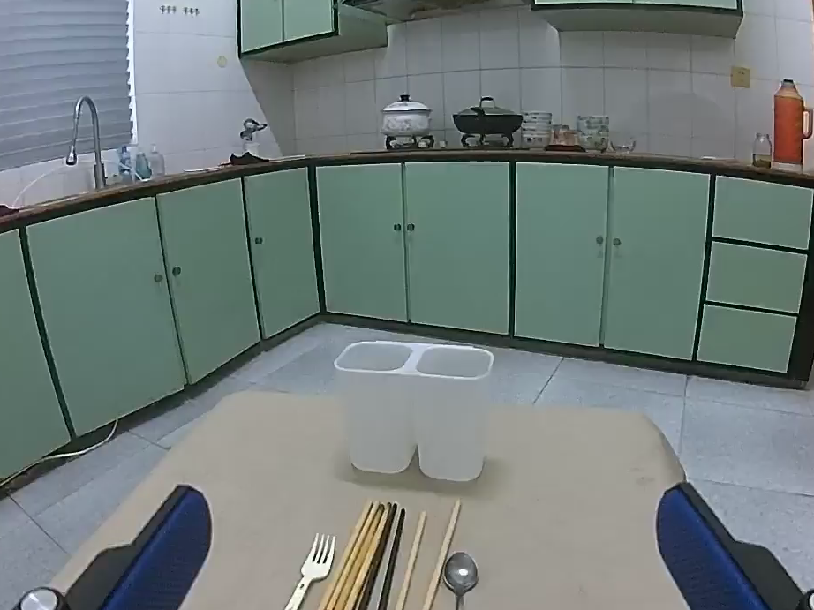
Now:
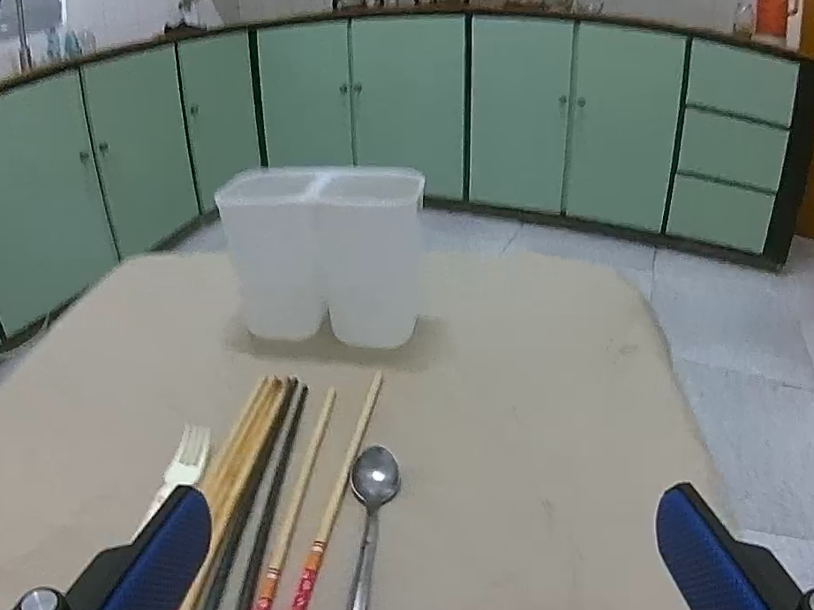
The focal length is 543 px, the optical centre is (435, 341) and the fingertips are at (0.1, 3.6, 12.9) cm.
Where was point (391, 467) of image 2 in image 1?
[471, 566]
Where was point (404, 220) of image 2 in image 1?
[480, 388]
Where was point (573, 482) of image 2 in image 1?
[605, 575]
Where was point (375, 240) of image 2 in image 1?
[456, 403]
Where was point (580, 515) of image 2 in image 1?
[610, 596]
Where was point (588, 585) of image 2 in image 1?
out of view
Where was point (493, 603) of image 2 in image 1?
out of view
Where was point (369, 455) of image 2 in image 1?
[455, 558]
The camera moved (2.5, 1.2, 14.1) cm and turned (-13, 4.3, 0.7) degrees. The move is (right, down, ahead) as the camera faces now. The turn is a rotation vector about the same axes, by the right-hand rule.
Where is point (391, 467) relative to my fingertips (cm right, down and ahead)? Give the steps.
In image 1: (471, 566)
Lens distortion: too large to triangulate
Estimated depth ≈ 31.4 cm
Right of the camera ≈ -2.6 cm
Down from the camera ≈ 7.5 cm
From the fingertips = (right, down, depth) - fingertips = (-2.6, 7.5, 31.4) - (0.1, 3.6, 12.9) = (-2.7, 3.9, 18.5) cm
Is that point where the fingertips would close? no
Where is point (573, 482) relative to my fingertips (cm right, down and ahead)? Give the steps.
In image 1: (605, 575)
Lens distortion: too large to triangulate
Estimated depth ≈ 30.9 cm
Right of the camera ≈ 8.2 cm
Down from the camera ≈ 8.4 cm
From the fingertips = (right, down, depth) - fingertips = (8.2, 8.4, 30.9) - (0.1, 3.6, 12.9) = (8.1, 4.8, 18.0) cm
Is that point where the fingertips would close? no
